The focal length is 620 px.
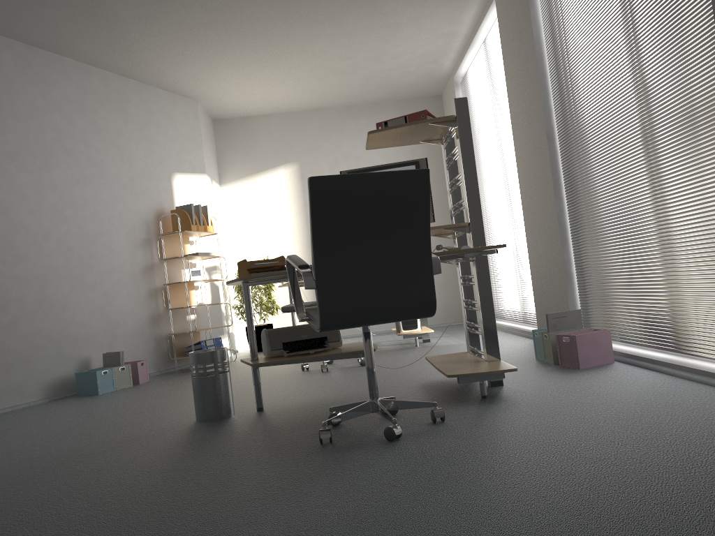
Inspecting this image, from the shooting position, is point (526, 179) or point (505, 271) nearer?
point (526, 179)

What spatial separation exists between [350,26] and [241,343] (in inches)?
163

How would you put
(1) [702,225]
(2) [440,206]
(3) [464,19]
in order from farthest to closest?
(2) [440,206]
(3) [464,19]
(1) [702,225]

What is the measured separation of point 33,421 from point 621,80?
13.6 ft

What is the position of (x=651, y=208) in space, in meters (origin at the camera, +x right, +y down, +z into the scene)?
(1.53, -0.31, 3.23)

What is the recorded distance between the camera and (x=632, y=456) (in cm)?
188

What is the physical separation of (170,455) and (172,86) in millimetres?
4986

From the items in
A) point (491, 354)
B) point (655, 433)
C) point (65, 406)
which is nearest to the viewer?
point (655, 433)

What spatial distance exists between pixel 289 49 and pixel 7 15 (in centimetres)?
239

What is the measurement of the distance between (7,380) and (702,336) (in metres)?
4.68

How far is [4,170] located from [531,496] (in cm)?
481

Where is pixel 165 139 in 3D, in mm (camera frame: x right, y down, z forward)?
(-2058, -1371, 6624)

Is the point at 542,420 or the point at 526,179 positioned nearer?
the point at 542,420

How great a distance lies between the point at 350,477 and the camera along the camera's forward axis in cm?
200

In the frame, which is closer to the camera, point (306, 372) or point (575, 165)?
point (575, 165)

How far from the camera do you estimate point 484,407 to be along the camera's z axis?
2808 mm

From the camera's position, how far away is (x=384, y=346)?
6.19 meters

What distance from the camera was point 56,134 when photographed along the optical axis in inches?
212

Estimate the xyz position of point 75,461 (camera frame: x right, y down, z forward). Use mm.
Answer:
(-1236, 850, 2715)

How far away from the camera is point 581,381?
10.3 feet

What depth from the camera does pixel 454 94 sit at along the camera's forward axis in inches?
289

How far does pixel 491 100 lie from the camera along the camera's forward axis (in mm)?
6000

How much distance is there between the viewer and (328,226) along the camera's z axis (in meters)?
2.37
